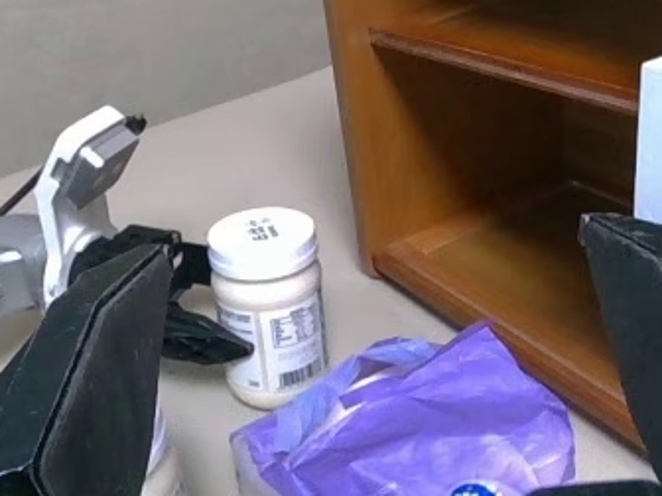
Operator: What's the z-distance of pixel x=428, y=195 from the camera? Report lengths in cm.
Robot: about 53.1 cm
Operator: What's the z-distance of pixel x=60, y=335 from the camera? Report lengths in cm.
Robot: about 8.2 cm
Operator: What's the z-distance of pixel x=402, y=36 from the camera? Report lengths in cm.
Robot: about 43.8 cm
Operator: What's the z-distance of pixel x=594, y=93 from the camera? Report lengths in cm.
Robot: about 31.9 cm
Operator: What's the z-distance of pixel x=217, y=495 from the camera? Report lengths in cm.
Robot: about 35.9 cm
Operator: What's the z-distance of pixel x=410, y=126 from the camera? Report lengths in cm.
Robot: about 50.1 cm
